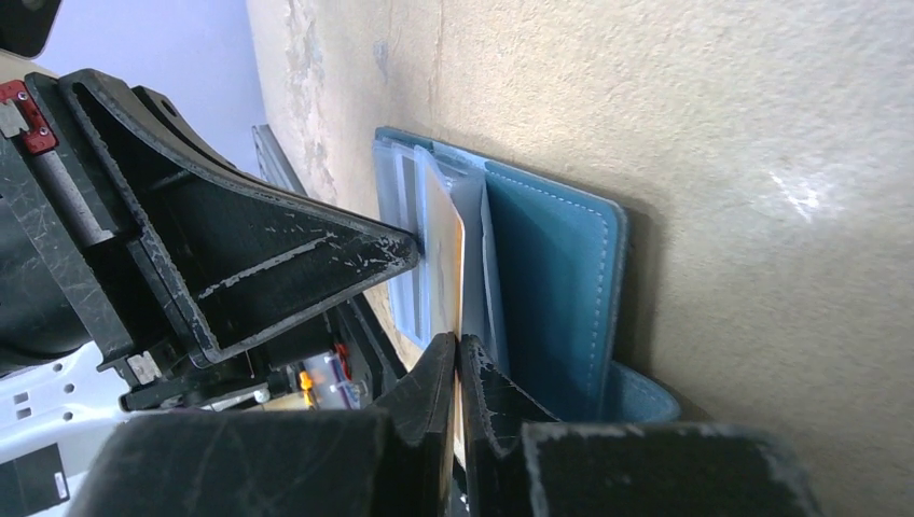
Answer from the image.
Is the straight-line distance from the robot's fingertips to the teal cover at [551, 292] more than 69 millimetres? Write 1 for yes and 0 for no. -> 0
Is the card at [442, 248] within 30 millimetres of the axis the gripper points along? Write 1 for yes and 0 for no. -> 1
